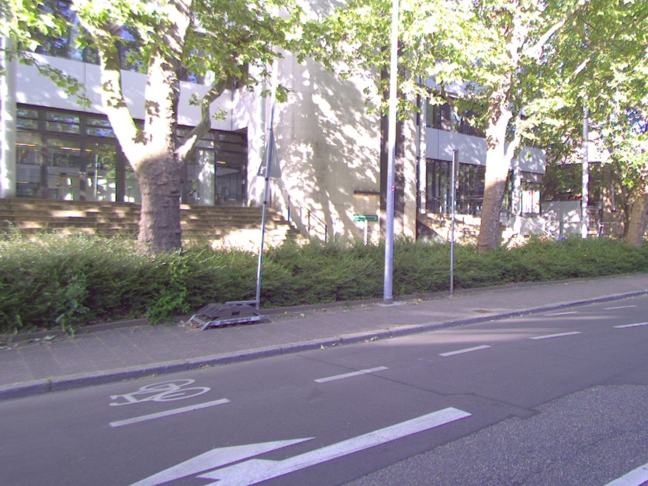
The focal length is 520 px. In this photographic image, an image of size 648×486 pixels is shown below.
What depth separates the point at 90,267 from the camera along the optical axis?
25.4 feet

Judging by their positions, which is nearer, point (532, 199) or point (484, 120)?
point (484, 120)

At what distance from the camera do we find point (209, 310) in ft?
26.6

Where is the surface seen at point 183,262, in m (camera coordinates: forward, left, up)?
(8.60, 2.21, -0.30)

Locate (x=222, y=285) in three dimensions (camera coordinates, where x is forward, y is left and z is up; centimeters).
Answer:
(883, 165, -68)

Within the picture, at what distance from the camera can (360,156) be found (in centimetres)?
2031

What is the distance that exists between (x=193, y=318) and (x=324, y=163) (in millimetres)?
11930

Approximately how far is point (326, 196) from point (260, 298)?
10.6 meters

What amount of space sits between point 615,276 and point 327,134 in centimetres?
1108

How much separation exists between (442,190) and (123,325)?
81.2 feet

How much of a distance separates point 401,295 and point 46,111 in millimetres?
18767

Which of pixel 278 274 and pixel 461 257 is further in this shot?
pixel 461 257

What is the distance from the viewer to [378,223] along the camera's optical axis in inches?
824

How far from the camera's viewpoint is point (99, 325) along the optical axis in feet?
25.2

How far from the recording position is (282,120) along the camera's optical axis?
19.3 metres

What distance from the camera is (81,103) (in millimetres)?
11298

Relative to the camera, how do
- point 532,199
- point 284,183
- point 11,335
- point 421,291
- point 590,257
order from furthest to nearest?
1. point 532,199
2. point 284,183
3. point 590,257
4. point 421,291
5. point 11,335

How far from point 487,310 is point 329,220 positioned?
1031 centimetres

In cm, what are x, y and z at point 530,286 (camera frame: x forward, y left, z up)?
(1313, -538, -109)

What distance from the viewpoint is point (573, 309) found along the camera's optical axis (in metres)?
10.3

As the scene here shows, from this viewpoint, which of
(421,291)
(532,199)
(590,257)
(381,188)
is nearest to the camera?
(421,291)

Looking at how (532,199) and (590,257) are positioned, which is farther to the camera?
(532,199)

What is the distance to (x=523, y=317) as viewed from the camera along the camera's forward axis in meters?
9.38
